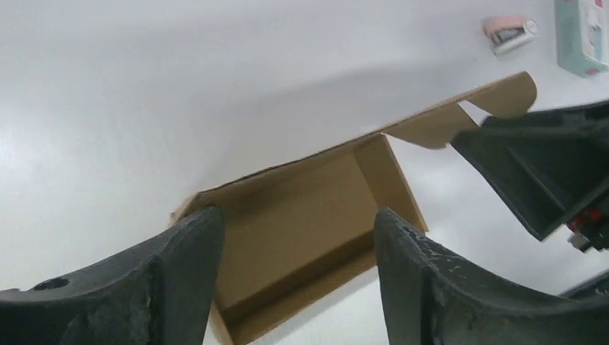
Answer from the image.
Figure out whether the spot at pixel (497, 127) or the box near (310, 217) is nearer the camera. spot at pixel (497, 127)
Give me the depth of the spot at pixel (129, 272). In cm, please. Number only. 8.3
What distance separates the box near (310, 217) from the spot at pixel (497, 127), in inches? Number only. 6.6
